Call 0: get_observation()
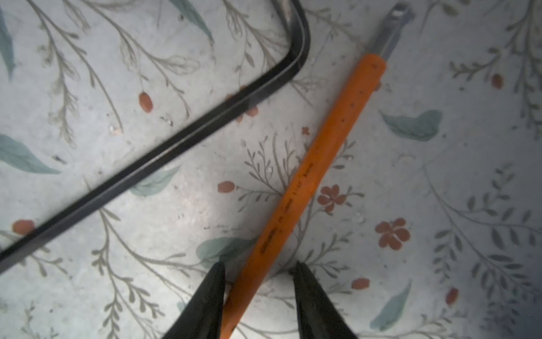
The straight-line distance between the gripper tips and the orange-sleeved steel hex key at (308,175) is 52 mm.
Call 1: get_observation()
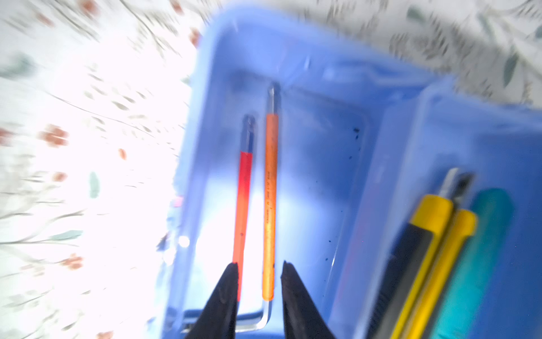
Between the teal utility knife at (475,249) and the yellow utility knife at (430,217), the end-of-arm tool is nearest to the yellow utility knife.
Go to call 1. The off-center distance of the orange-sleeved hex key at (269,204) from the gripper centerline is 9 mm to the right.
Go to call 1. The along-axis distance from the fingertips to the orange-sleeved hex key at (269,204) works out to 75 mm.
